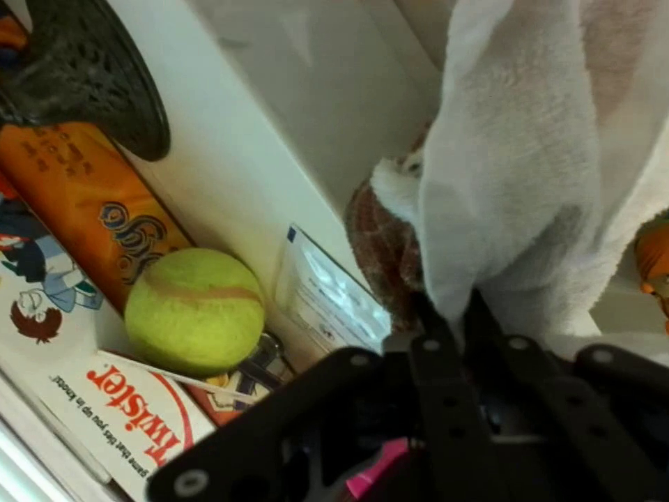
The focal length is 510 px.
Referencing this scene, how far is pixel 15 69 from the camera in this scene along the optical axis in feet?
0.681

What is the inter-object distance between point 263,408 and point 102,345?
177mm

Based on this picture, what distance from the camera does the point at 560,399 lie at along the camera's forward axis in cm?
9.6

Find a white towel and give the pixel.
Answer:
(515,160)

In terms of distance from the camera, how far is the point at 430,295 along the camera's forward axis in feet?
0.481

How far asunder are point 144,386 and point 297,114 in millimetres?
164

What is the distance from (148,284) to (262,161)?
85 mm

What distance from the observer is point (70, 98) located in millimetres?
214

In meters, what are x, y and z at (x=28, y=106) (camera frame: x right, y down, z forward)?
(-0.121, -0.058, 0.210)

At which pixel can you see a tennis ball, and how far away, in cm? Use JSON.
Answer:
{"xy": [194, 310], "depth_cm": 22.0}

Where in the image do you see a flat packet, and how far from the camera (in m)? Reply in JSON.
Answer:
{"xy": [329, 295], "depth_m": 0.203}

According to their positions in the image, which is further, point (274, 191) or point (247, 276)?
point (247, 276)

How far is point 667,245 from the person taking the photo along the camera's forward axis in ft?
1.490

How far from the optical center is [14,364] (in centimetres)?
23.7

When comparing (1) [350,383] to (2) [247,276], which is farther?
(2) [247,276]

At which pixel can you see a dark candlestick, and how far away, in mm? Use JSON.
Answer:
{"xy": [90, 77], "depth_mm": 211}

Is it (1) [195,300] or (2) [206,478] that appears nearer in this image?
(2) [206,478]

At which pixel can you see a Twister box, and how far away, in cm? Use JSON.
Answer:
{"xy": [116, 411], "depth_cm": 25.0}

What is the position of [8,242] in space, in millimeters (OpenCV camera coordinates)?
(-150, -4, 242)

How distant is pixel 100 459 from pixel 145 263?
97 mm

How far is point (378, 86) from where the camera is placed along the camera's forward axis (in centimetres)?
18.5

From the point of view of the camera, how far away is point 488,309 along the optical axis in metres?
0.148
